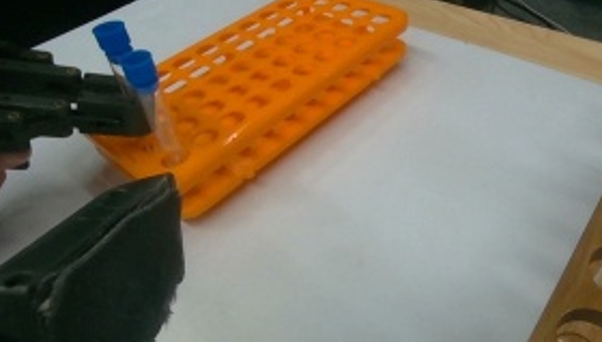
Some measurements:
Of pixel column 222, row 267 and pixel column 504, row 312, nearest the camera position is pixel column 504, row 312.
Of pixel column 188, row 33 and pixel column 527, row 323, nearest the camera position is pixel column 527, row 323.
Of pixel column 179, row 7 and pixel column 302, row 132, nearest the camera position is pixel column 302, row 132.
